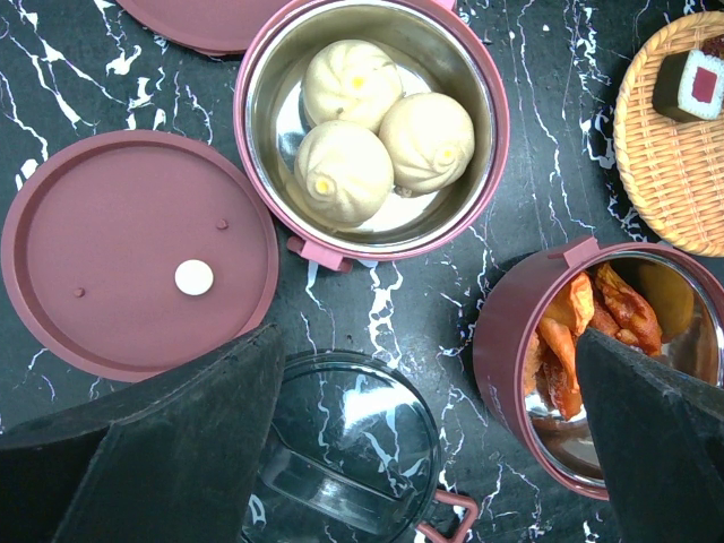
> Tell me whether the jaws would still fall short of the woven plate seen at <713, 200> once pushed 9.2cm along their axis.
yep
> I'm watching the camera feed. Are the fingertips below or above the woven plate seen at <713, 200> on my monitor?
below
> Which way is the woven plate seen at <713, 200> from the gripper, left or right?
right
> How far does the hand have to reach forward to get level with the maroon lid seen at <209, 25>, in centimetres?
21.5cm
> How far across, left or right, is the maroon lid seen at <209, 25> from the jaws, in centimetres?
13.1cm left
